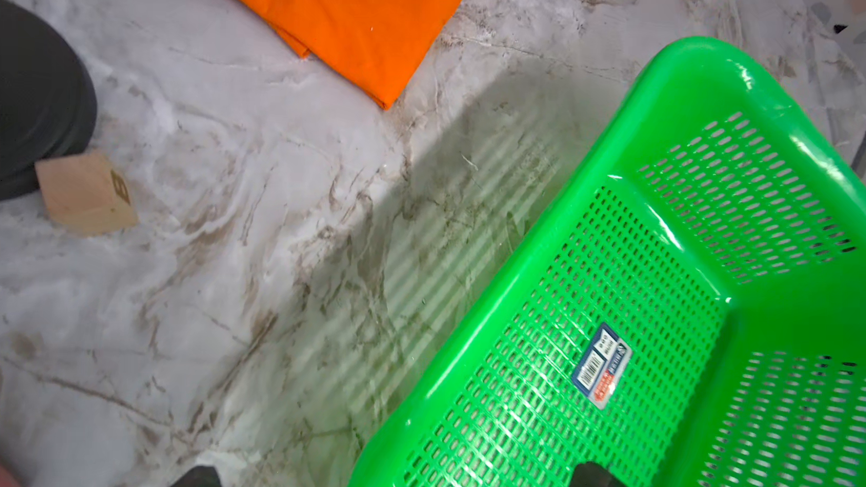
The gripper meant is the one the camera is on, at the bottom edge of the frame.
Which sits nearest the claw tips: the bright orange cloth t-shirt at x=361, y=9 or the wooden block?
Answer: the wooden block
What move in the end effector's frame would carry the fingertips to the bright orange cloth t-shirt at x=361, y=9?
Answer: left: 28 mm / up: 136 mm / forward: 253 mm
